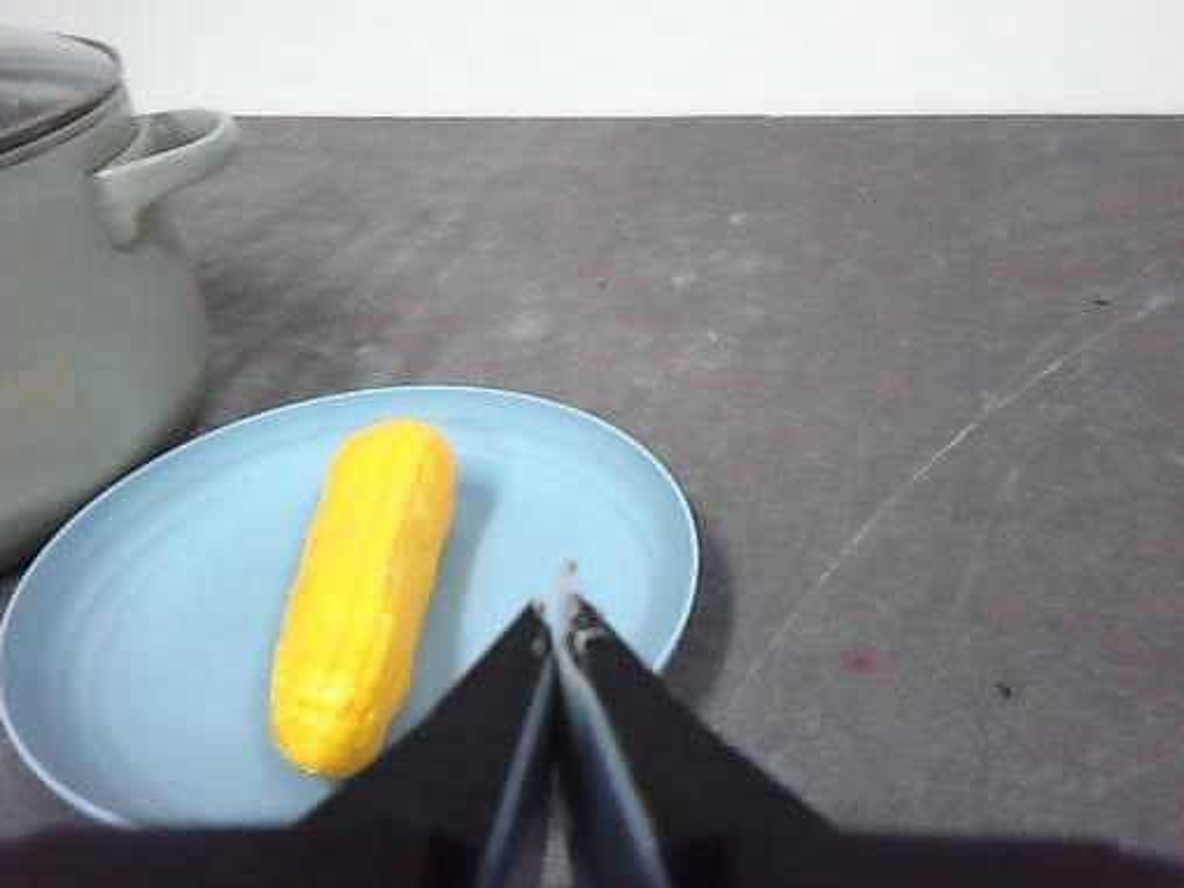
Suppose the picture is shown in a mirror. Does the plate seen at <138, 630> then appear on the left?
no
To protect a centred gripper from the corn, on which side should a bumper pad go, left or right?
left
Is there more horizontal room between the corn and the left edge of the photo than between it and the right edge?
no
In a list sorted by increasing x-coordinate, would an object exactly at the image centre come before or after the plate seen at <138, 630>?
after
